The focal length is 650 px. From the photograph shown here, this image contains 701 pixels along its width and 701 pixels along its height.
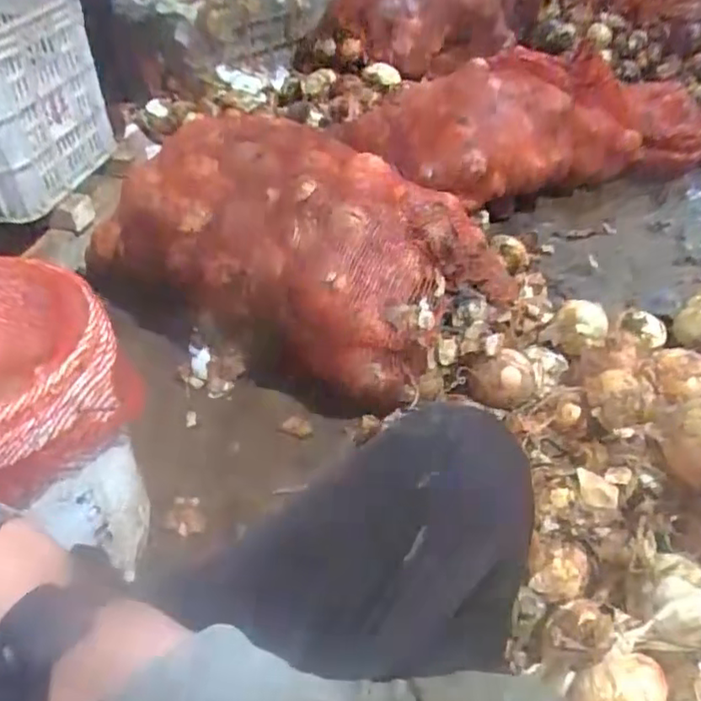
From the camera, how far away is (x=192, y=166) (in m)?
1.12

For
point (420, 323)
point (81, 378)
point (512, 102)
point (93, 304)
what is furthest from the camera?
point (512, 102)

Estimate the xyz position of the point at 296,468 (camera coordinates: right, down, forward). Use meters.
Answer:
(-0.077, 0.166, 0.906)

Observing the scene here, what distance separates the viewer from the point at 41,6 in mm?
1111

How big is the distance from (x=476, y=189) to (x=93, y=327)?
36.43 inches

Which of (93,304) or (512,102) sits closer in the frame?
(93,304)

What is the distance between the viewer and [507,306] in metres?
1.02

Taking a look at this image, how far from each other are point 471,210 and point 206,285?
0.58m

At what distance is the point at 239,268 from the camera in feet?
3.20

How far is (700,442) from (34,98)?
1.13 m

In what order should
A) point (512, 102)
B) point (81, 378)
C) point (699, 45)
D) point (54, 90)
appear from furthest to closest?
point (699, 45)
point (512, 102)
point (54, 90)
point (81, 378)

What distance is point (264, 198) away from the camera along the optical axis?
1.01 metres

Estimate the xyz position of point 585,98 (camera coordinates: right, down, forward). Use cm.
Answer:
(50.3, -53.7, 140.1)

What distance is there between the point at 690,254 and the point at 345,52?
44.01 inches

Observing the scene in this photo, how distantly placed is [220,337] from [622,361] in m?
0.60

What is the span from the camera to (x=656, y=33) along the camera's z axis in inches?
80.00

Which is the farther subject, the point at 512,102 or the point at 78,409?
the point at 512,102

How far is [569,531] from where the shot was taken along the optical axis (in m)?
0.71

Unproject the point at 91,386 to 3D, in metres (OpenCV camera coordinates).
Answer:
(-0.248, 0.035, 0.623)

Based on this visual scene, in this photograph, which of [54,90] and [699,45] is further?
[699,45]

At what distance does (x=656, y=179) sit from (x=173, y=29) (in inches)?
46.41

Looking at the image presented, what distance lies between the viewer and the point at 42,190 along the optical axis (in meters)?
1.12

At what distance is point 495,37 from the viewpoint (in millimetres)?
1959
